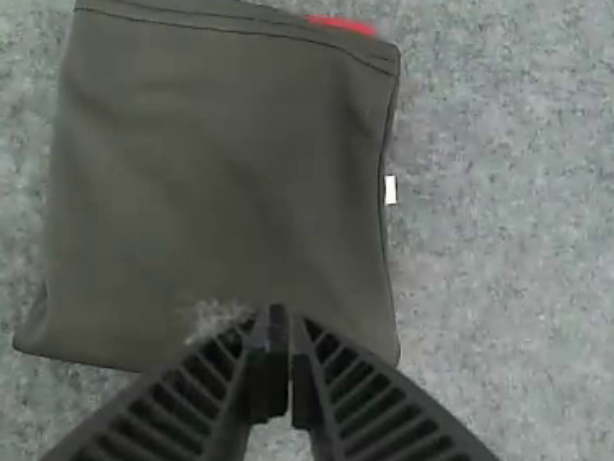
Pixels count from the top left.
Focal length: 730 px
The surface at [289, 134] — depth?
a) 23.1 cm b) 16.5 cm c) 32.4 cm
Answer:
c) 32.4 cm
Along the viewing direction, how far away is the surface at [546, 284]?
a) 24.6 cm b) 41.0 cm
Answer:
b) 41.0 cm
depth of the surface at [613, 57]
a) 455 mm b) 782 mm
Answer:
a) 455 mm
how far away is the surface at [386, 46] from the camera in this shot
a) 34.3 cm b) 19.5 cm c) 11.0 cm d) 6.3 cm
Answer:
a) 34.3 cm
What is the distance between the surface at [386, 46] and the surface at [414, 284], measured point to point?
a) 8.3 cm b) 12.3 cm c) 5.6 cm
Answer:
b) 12.3 cm
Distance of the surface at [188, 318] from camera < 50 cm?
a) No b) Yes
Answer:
b) Yes
